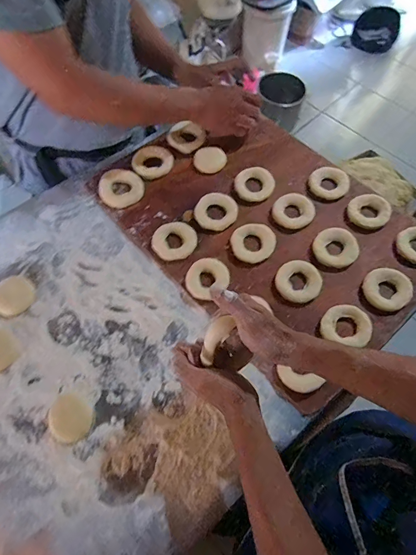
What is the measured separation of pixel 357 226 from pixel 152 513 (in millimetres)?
564

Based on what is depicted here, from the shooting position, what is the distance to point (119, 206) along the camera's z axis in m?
0.675

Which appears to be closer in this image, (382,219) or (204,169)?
(382,219)

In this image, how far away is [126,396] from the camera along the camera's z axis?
0.526 metres

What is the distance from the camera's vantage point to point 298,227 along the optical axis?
2.115 feet

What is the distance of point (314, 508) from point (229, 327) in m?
0.270

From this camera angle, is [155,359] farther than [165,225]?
No

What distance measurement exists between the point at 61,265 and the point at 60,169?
0.265 metres

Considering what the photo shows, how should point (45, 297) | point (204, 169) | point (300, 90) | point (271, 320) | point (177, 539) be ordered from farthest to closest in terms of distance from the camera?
point (300, 90), point (204, 169), point (45, 297), point (177, 539), point (271, 320)

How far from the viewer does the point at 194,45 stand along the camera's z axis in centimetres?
183.3

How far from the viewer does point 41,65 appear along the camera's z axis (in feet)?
1.771

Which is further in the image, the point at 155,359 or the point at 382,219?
the point at 382,219

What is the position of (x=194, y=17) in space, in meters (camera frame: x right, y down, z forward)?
(-0.067, -1.286, 1.741)

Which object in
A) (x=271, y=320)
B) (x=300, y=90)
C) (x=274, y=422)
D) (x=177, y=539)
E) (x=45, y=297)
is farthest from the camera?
(x=300, y=90)

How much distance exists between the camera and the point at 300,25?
2.342 m

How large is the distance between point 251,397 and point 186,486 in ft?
0.545

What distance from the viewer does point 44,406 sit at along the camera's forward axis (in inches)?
20.29

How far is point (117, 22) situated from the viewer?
0.635 m

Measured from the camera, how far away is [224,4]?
1649mm

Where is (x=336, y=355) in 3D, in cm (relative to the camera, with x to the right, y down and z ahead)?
(14.6, 8.8, 39.8)

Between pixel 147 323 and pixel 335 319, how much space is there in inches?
11.93

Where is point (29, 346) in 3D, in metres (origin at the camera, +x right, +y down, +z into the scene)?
(-0.282, 0.108, 0.556)

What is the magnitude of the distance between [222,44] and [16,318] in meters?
1.810
